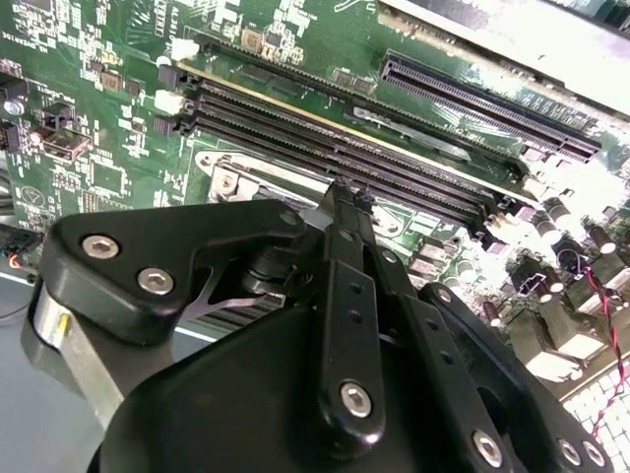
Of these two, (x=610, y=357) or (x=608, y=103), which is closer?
(x=608, y=103)

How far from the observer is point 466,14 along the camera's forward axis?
2.97 inches

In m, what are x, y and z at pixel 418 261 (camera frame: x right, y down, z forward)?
(0.052, 0.013, 0.193)

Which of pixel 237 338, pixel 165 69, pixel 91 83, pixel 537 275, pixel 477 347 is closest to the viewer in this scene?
pixel 237 338

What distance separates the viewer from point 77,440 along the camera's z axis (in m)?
0.185

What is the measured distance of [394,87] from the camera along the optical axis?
0.496 ft

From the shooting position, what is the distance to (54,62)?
16.0 centimetres

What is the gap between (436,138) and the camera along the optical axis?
15.1cm

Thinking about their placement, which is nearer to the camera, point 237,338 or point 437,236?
point 237,338

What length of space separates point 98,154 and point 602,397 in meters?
0.266

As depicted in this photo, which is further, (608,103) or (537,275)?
(537,275)

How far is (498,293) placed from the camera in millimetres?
209

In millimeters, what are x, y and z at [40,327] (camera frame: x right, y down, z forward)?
(-53, 18, 76)

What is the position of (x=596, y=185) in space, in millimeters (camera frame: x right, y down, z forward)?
(122, -21, 167)

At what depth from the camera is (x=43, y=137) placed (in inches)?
6.65

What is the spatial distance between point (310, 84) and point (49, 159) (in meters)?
0.136

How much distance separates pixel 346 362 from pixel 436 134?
11.4cm

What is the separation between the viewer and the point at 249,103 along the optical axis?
161mm

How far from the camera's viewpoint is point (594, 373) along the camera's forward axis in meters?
0.188

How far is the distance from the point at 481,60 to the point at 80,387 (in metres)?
0.103

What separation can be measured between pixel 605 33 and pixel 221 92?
12.7cm

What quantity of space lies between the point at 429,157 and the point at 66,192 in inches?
7.09

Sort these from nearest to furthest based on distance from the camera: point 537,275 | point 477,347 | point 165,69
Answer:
point 477,347, point 165,69, point 537,275
